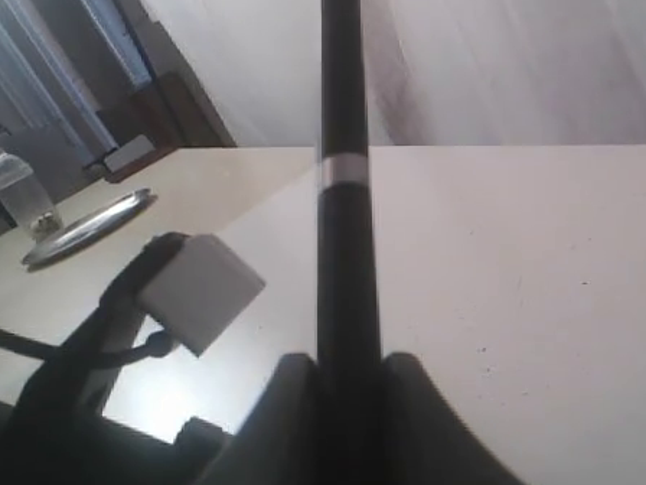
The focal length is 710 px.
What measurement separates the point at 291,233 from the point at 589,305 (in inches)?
15.17

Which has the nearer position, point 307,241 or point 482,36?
point 307,241

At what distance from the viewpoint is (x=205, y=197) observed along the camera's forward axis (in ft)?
3.560

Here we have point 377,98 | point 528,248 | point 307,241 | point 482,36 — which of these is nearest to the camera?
point 528,248

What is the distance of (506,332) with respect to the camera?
0.359 metres

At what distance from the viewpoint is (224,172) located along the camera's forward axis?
3.903 ft

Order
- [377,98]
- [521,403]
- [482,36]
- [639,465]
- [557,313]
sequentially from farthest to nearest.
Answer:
1. [377,98]
2. [482,36]
3. [557,313]
4. [521,403]
5. [639,465]

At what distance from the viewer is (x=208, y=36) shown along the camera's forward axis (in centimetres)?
164.8

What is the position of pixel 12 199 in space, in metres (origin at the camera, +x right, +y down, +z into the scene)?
(-0.690, -0.095, 1.602)

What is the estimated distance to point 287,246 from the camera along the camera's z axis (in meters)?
0.662

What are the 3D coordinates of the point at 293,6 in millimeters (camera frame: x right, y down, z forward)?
(-48, -386, 1154)

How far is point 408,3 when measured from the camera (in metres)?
0.843

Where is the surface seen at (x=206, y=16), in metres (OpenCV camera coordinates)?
(-0.257, -0.500, 1.568)

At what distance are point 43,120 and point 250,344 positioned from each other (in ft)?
10.795

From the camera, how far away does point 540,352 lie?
1.087 ft

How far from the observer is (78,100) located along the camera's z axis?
3.353 metres

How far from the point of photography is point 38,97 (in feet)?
11.353

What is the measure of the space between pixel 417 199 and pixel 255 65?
0.967 meters

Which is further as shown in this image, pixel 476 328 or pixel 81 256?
pixel 81 256

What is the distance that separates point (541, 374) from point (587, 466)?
62 mm

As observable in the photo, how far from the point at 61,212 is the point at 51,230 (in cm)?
24.5

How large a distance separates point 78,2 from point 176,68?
3.465ft

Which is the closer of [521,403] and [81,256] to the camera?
[521,403]
